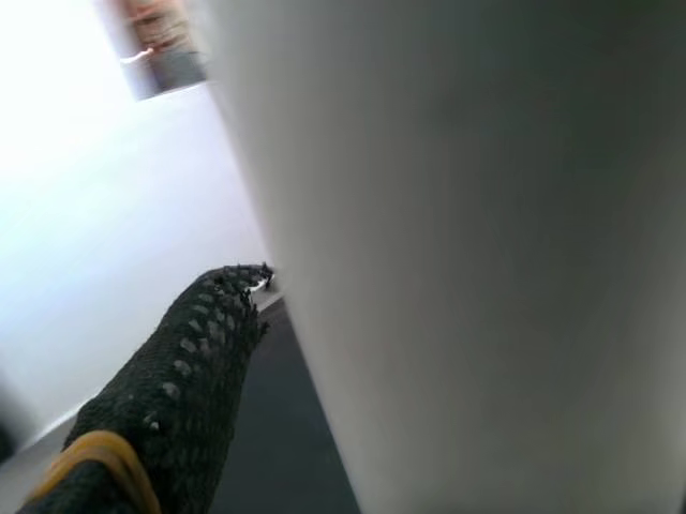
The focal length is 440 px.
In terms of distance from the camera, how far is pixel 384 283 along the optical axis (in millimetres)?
43

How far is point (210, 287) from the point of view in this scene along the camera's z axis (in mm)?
81

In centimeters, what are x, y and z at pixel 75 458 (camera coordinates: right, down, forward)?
(-3.6, 2.7, 5.6)

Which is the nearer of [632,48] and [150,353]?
[632,48]

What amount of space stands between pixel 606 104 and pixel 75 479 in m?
0.072

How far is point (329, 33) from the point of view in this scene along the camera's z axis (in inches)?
1.31

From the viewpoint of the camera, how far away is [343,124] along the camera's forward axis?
1.46 inches

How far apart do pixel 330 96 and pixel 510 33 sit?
0.049 ft

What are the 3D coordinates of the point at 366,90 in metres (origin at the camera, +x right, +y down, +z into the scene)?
(0.002, -0.013, 0.035)

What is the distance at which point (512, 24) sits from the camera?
29 millimetres

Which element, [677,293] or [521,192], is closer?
[521,192]

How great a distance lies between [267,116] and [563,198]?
28 mm

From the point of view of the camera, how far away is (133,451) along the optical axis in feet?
0.187

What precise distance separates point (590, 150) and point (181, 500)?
0.215 feet

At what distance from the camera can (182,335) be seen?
0.068 metres

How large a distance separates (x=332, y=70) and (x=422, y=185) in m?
0.012

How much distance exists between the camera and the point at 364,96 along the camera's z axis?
3.5 cm

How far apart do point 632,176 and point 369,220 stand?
23mm

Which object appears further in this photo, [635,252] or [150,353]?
[150,353]

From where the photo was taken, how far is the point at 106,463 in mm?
56

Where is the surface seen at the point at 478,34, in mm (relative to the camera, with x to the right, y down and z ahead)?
(9, -15, 29)
